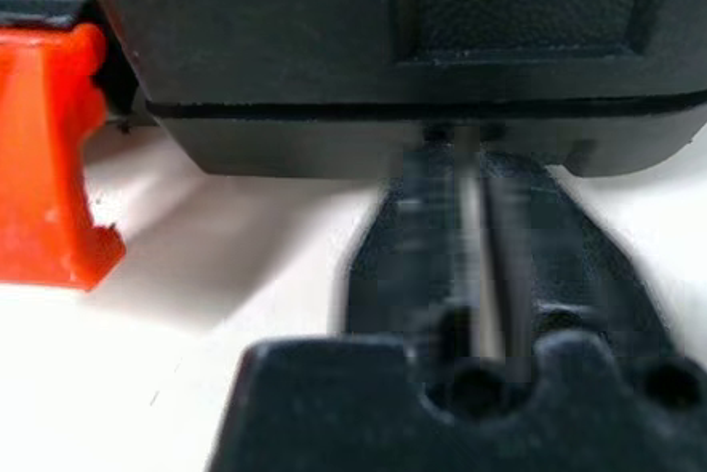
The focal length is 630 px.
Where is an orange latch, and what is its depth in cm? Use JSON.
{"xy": [10, 103], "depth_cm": 7.7}
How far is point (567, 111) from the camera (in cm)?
9.6
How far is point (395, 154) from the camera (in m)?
0.108
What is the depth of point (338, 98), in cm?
9.1
